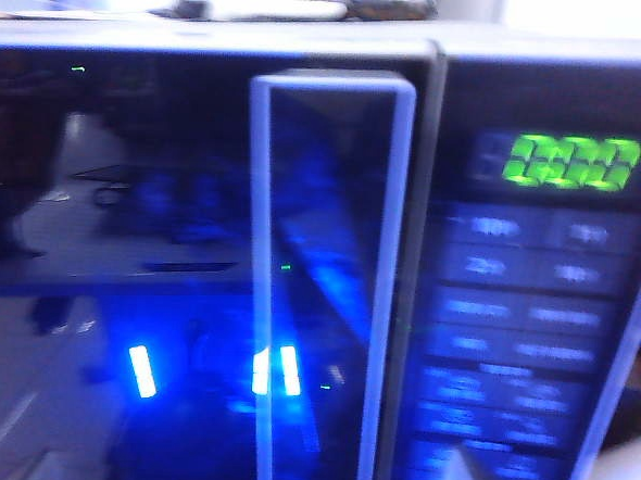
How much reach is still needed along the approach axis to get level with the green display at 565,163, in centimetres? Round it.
That'd be 8 cm.
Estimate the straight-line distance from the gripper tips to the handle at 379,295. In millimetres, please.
61 mm from the fingertips.
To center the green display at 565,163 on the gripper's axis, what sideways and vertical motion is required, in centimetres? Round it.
You'd move 9 cm to the right and 3 cm up.
